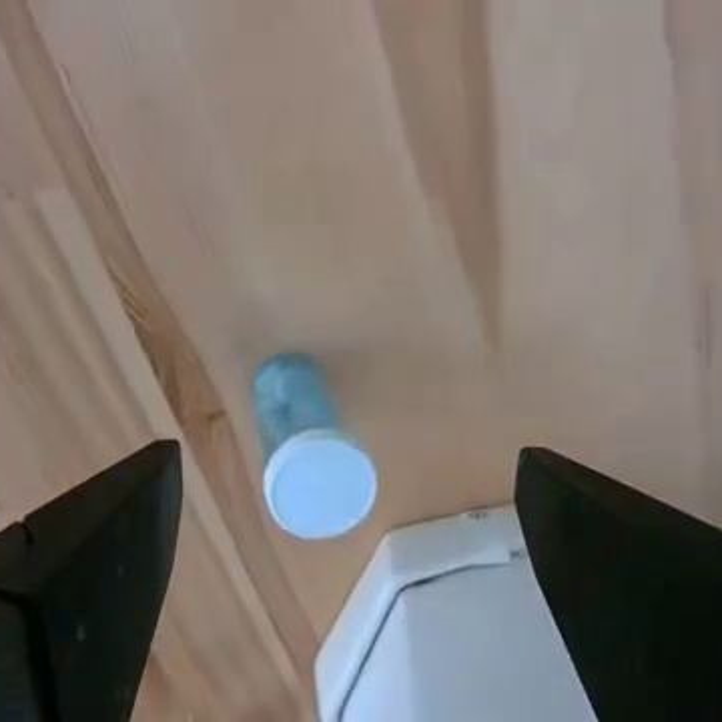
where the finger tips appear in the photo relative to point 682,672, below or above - Above.
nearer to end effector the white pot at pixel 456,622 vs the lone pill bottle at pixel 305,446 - The lone pill bottle.
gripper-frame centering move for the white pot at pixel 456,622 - Right: 40 mm / down: 93 mm.
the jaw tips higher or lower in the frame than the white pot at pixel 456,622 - Higher.
